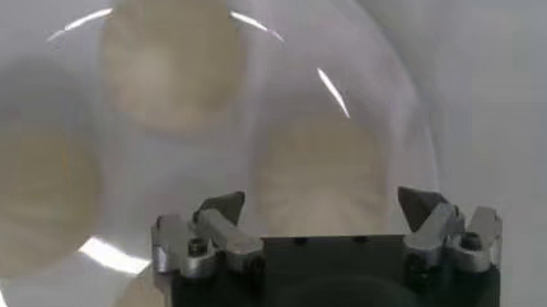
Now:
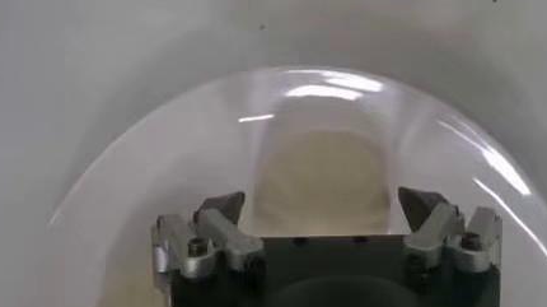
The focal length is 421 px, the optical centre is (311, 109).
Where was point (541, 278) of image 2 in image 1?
[395, 116]
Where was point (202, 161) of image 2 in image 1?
[49, 26]
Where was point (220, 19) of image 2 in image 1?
out of view
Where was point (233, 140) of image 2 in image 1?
[80, 3]
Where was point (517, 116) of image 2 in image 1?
out of view
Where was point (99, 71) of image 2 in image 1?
out of view
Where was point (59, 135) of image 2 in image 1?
out of view
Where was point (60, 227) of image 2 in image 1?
out of view
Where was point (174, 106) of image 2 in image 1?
out of view
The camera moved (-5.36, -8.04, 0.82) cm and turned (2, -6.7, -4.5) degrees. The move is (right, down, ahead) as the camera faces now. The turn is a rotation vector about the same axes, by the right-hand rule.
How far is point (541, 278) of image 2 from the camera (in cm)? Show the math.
In image 1: (395, 116)
Lens distortion: small
With the camera's turn undone = (395, 116) rotated by (-2, 6.7, 4.5) degrees = (446, 140)
Shift in y = 140 - 278 = -138 px
Pixels from centre = 140 - 109 = 31 px
Depth = (focal length · move down - pixels from centre · move ahead) / shift = (421 · (-8.04) - 31 · 0.82) / (-138) = (-3384.84 - 25.42) / (-138) = -3410.26 / (-138) = 24.7 cm
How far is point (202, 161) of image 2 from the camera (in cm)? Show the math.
In image 1: (49, 26)
Lens distortion: small
With the camera's turn undone = (49, 26) rotated by (-2, 6.7, 4.5) degrees = (120, 29)
Shift in y = 29 - 161 = -132 px
Pixels from centre = 29 - 109 = -80 px
Depth = (focal length · move down - pixels from centre · move ahead) / shift = (421 · (-8.04) - (-80) · 0.82) / (-132) = (-3384.84 - (-65.6)) / (-132) = -3319.24 / (-132) = 25.1 cm
